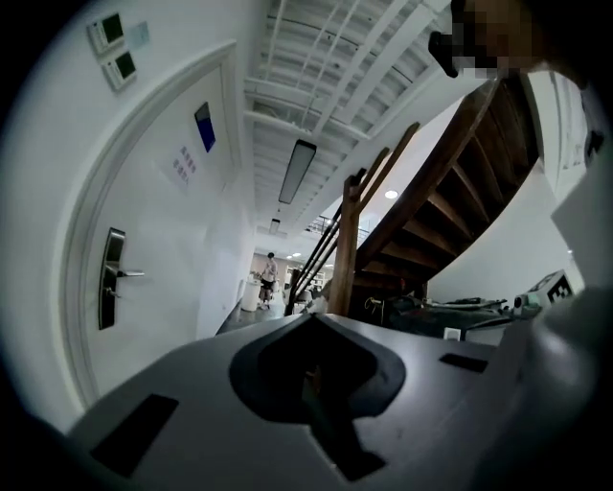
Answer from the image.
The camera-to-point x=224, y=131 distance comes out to 0.8 meters.
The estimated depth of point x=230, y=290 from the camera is 2.3 meters.
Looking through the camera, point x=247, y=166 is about 1.6 meters away.
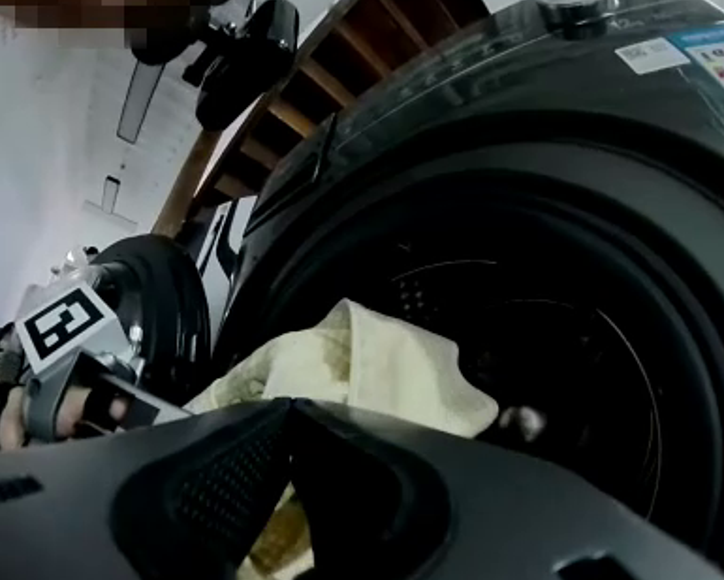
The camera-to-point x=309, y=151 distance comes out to 0.3 meters.
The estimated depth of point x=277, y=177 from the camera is 0.4 meters.
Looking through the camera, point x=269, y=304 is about 0.3 meters away.
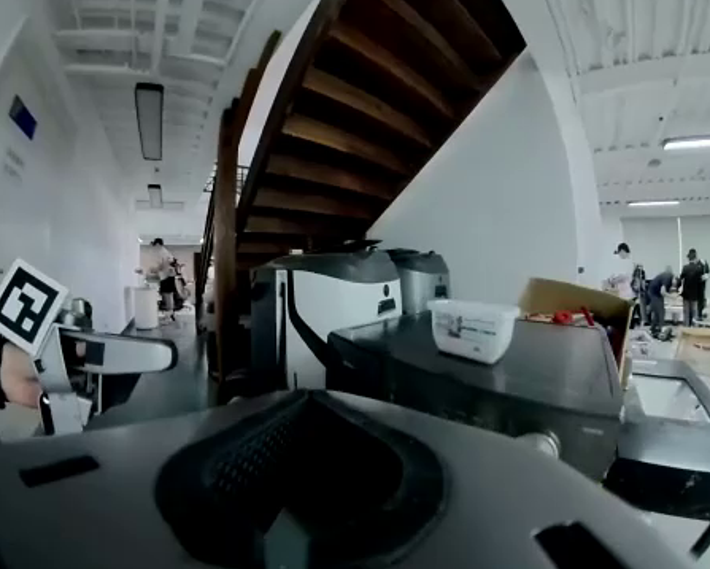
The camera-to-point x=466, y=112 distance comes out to 1.5 meters.
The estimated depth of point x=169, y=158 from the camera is 2.3 meters.
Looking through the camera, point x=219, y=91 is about 1.5 meters away.
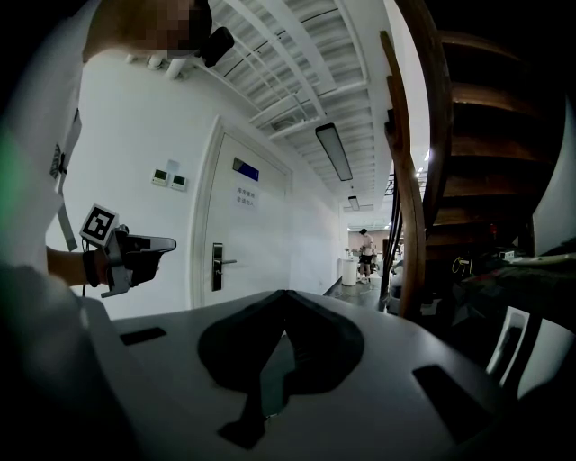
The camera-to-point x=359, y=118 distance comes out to 1.2 meters.
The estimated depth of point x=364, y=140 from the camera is 1.5 meters.
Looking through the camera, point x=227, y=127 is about 0.9 meters away.
